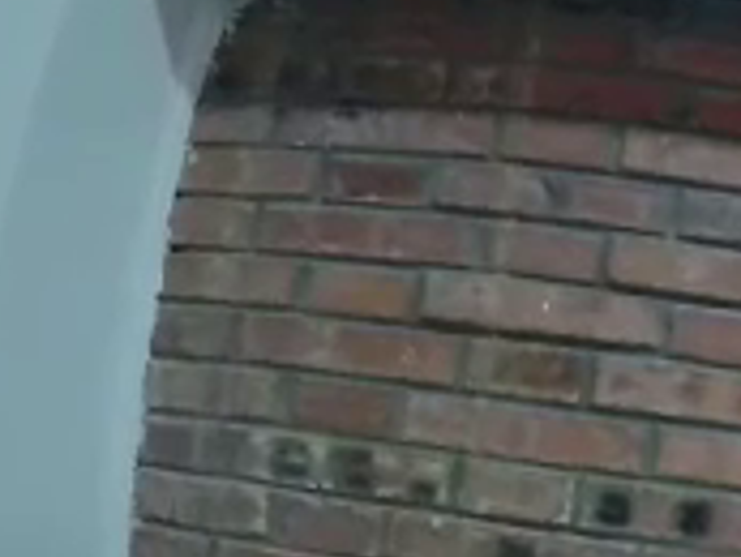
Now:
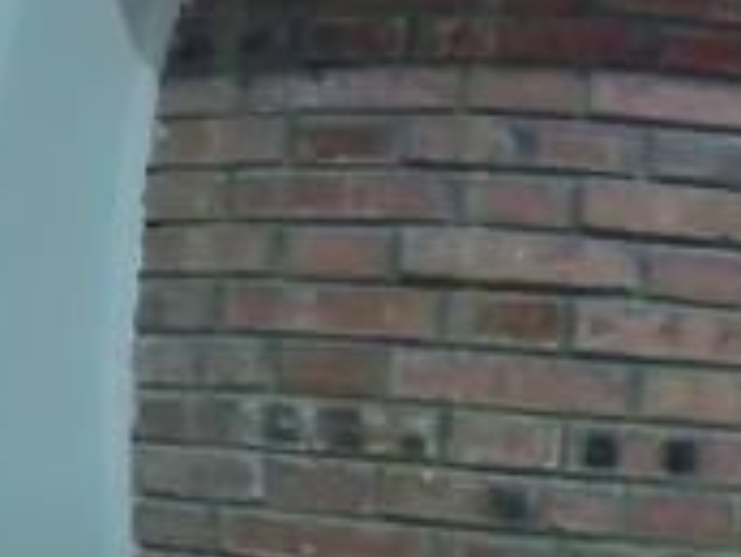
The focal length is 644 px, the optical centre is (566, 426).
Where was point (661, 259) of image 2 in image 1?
[685, 317]
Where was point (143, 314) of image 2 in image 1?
[159, 338]
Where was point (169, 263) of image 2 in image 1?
[190, 288]
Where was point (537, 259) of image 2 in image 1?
[561, 310]
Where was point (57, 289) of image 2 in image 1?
[76, 305]
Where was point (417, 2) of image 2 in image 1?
[456, 48]
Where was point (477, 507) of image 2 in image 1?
out of view
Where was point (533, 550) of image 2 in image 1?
out of view
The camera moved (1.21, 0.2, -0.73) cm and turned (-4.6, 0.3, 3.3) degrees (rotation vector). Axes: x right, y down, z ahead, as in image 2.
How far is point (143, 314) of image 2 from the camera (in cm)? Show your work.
Match in image 1: (159, 338)
Lens distortion: too large to triangulate
Estimated depth ≈ 60.9 cm
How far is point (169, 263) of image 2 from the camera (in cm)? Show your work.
Match in image 1: (190, 288)
Lens distortion: too large to triangulate
Estimated depth ≈ 60.6 cm
